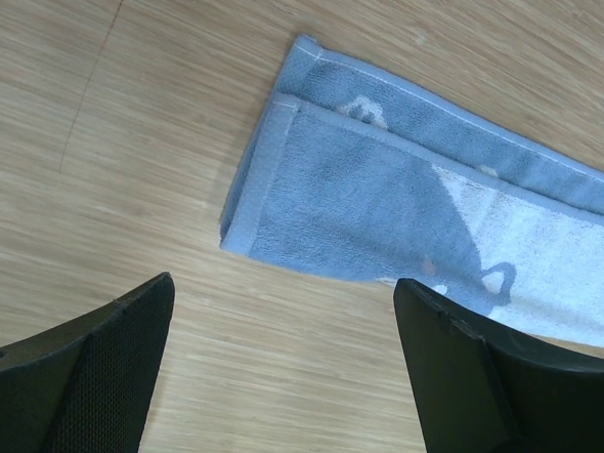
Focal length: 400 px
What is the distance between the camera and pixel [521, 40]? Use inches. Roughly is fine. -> 10 in
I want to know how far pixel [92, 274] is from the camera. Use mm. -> 261 mm
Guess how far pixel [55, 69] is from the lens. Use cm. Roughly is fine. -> 21 cm
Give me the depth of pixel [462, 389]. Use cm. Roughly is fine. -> 9 cm
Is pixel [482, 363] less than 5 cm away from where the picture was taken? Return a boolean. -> false
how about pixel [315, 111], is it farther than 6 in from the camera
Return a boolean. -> true
